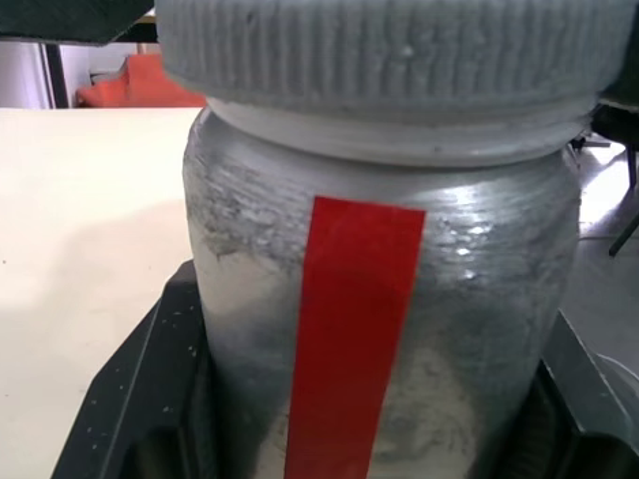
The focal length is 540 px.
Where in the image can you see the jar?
(379, 312)

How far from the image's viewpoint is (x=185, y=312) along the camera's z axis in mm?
70

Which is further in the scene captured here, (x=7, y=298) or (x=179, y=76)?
(x=7, y=298)

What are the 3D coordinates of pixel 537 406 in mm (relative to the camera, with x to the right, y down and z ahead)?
(25, 20, 63)

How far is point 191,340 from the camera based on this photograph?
6.6cm

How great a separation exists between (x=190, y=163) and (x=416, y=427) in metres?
0.039

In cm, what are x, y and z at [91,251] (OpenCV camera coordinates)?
(-14.5, 0.7, 33.8)

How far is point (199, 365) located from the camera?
0.210 feet

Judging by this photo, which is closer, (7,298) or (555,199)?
(555,199)

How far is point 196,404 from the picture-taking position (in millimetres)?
62

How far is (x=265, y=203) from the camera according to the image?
0.056 m

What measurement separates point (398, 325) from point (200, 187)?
0.086 ft

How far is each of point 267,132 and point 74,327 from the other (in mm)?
259

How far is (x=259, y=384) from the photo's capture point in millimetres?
61

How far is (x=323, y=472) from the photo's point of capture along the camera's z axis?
0.208ft

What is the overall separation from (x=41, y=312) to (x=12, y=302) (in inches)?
0.82

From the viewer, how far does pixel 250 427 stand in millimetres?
65
